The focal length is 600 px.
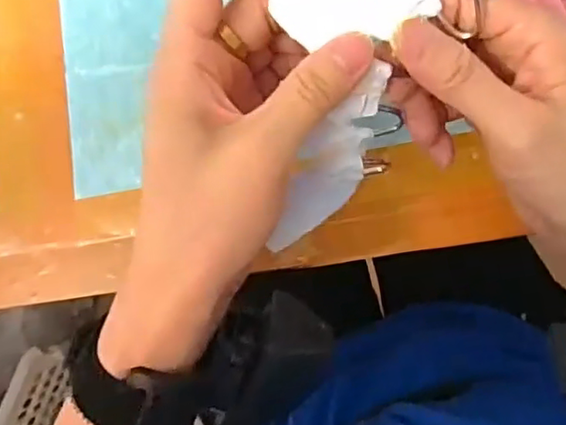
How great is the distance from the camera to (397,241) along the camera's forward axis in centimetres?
32.0

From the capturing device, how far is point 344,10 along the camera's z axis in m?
0.213

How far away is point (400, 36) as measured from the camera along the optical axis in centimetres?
20.9

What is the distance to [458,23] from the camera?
22.1 cm

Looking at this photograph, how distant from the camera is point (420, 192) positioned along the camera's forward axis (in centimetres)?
31.4

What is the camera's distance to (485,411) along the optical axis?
31.8cm

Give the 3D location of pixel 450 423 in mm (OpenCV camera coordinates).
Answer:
(88, 106, 319)

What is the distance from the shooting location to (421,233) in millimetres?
316

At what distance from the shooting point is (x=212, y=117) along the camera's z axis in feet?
0.696

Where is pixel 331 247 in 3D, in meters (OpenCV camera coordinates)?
(0.028, 0.017, 0.327)

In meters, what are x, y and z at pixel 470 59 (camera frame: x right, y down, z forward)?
(0.070, -0.057, 0.209)

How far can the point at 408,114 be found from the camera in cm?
24.8
